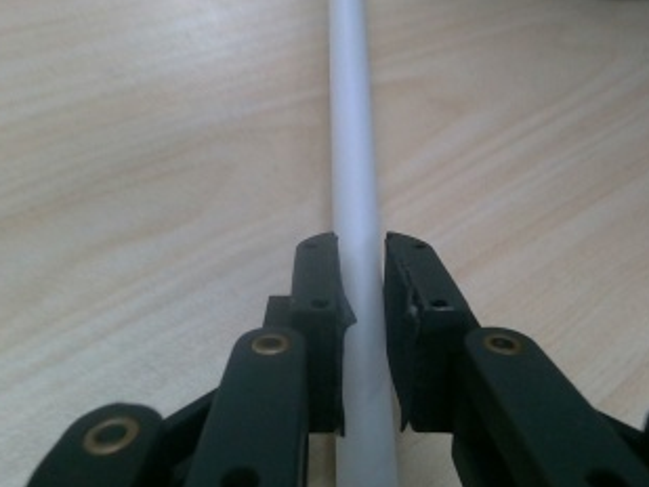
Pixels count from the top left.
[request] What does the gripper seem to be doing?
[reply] It seems to be grasping, or getting ready to grasp, a long white rod lying on a surface.
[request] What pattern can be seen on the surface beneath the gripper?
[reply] The surface has a light wood-grain pattern with soft streaks.
[request] How far off is the surface at column 326, row 213 from whoever took this picture (cm)? Leave out the unit.
[reply] 12.4
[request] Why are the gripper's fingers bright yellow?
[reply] The gripper's fingers are not bright yellow; they are black or very dark.
[request] How far does the camera sit from the surface at column 202, row 139 (cm)? Leave out the unit.
[reply] 13.7
